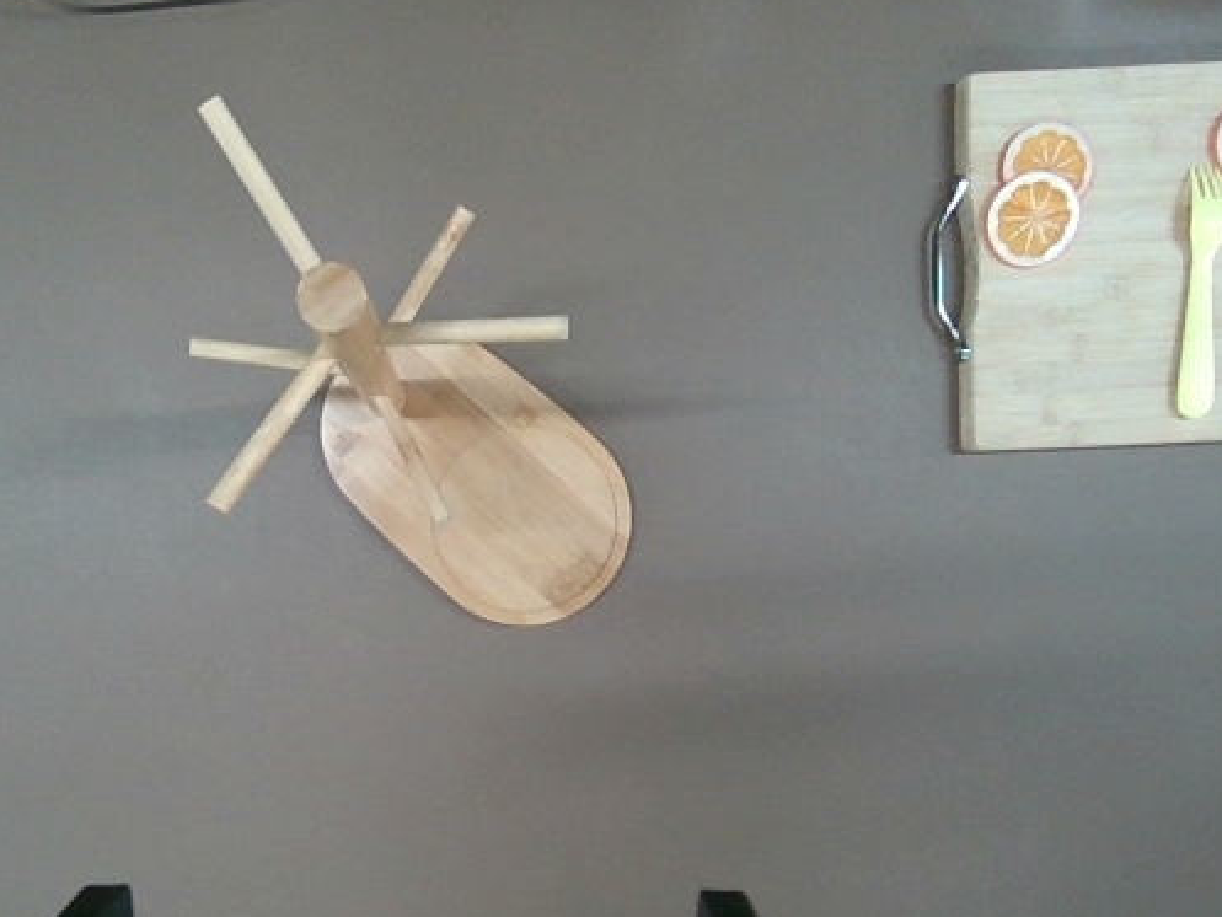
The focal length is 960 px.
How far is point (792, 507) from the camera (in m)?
0.63
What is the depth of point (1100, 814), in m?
0.65
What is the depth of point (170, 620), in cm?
62.3
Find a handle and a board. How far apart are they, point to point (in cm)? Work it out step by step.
Handle: at (962, 183), depth ≈ 60.5 cm
Board: at (1070, 367), depth ≈ 61.2 cm
Offset in the image plane ≈ 13.8 cm
Depth offset = 61.2 - 60.5 = 0.7 cm
Total distance = √(offset in the image plane² + depth offset²) = √(13.8² + 0.7²) = 13.8 cm
